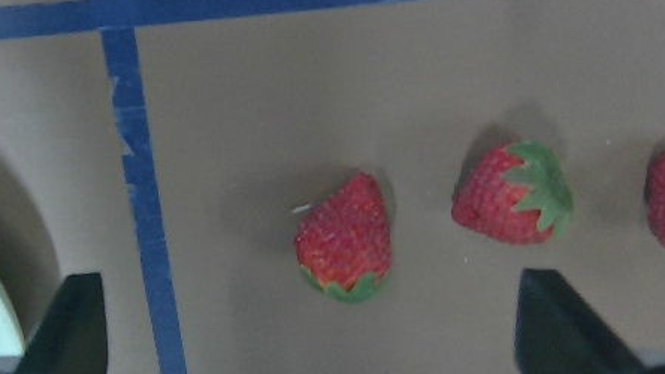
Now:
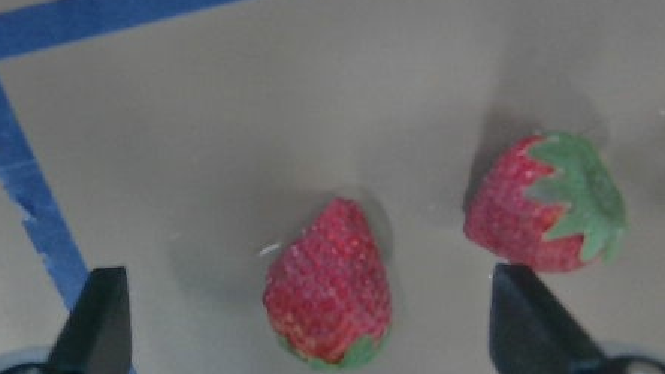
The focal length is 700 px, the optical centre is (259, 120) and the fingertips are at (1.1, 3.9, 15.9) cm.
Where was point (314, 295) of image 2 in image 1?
[338, 234]
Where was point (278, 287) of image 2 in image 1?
[310, 229]
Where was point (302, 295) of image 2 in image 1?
[329, 234]
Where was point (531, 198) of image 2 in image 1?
[505, 180]
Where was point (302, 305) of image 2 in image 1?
[328, 242]
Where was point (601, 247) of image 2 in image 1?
[552, 222]
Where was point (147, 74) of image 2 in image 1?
[241, 54]
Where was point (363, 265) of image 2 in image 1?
[376, 220]
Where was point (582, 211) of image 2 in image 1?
[541, 193]
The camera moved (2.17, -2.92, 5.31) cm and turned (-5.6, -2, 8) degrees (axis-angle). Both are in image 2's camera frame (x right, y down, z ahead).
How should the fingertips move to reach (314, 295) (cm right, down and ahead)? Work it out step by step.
In image 1: (338, 234)
Lens distortion: small
Corrected for the turn = (338, 234) rotated by (5.6, 2, -8) degrees = (372, 152)
Parallax in y = 152 − 295 = -143 px
Pixels from centre = 152 − 120 = 32 px
Depth = (focal length × move down − pixels from centre × move ahead) ÷ parallax = (700 × (-2.92) − 32 × 5.31) ÷ (-143) = (-2044 − 169.92) ÷ (-143) = -2213.92 ÷ (-143) = 15.5 cm
Right of the camera = (x − centre x) × depth ÷ focal length = (314 − 259) × 15.5 ÷ 700 = 1.2 cm
Down from the camera = (y − centre y) × depth ÷ focal length = (295 − 120) × 15.5 ÷ 700 = 3.9 cm
Offset = (right, down, depth) − fingertips = (1.2, 3.9, 15.5) − (1.1, 3.9, 15.9) = (0.1, 0.0, -0.4) cm
Is that point where the fingertips would close? yes
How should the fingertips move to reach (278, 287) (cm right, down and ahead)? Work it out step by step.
In image 1: (310, 229)
Lens distortion: small
Corrected for the turn = (310, 229) rotated by (5.6, 2, -8) degrees = (344, 150)
Parallax in y = 150 − 287 = -137 px
Pixels from centre = 150 − 120 = 30 px
Depth = (focal length × move down − pixels from centre × move ahead) ÷ parallax = (700 × (-2.92) − 30 × 5.31) ÷ (-137) = (-2044 − 159.3) ÷ (-137) = -2203.3 ÷ (-137) = 16.1 cm
Right of the camera = (x − centre x) × depth ÷ focal length = (278 − 259) × 16.1 ÷ 700 = 0.4 cm
Down from the camera = (y − centre y) × depth ÷ focal length = (287 − 120) × 16.1 ÷ 700 = 3.8 cm
Offset = (right, down, depth) − fingertips = (0.4, 3.8, 16.1) − (1.1, 3.9, 15.9) = (-0.7, -0.1, 0.2) cm
Is that point where the fingertips would close? yes
